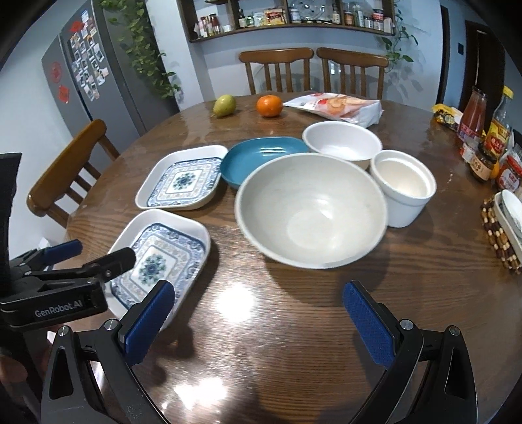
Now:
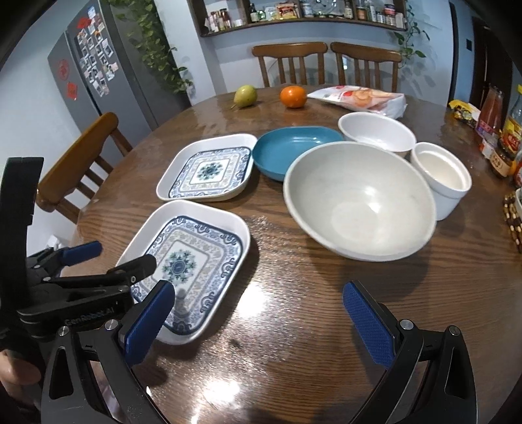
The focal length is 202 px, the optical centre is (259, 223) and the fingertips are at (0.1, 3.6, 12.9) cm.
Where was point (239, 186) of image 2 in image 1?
[207, 196]
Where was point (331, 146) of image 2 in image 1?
[288, 158]
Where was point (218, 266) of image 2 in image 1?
[184, 269]
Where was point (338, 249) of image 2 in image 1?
[279, 258]
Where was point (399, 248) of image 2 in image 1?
[347, 255]
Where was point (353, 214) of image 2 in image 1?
[308, 222]
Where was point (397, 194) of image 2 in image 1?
[353, 202]
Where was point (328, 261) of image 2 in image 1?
[281, 267]
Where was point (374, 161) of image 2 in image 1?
[331, 172]
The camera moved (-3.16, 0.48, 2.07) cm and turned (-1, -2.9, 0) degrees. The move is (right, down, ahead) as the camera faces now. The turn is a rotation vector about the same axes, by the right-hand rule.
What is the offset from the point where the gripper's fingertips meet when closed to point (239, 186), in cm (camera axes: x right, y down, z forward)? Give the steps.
In image 1: (207, 196)
Lens distortion: too large to triangulate
Estimated depth ≈ 23.8 cm
Right of the camera ≈ -2.3 cm
Down from the camera ≈ -4.5 cm
Offset = (right, down, depth) − fingertips = (-2.3, -4.5, 23.8) − (0.1, 3.6, 12.9) = (-2.4, -8.1, 10.9) cm
Between the fingers? no
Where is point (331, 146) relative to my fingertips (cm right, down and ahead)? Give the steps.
In image 1: (288, 158)
Lens distortion: too large to triangulate
Estimated depth ≈ 18.2 cm
Right of the camera ≈ 7.2 cm
Down from the camera ≈ -7.7 cm
Offset = (right, down, depth) − fingertips = (7.2, -7.7, 18.2) − (0.1, 3.6, 12.9) = (7.1, -11.3, 5.3) cm
Between the fingers? no
